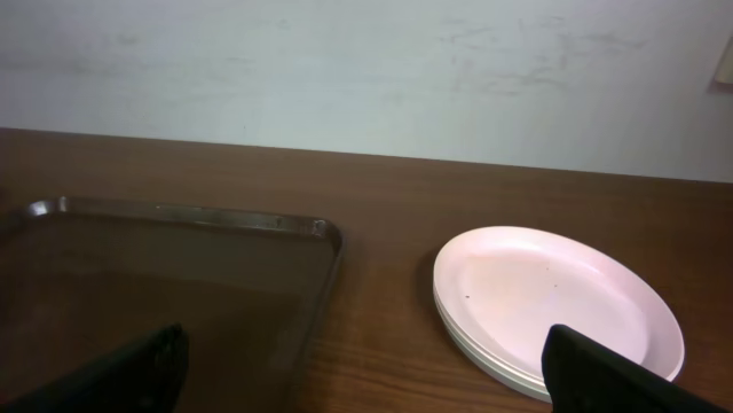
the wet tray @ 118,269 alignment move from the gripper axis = 24.9 cm left; 14.2 cm down
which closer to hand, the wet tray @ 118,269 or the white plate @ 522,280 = the white plate
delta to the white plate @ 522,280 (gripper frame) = 14.8 cm right; 13.8 cm down; 21.7 cm forward
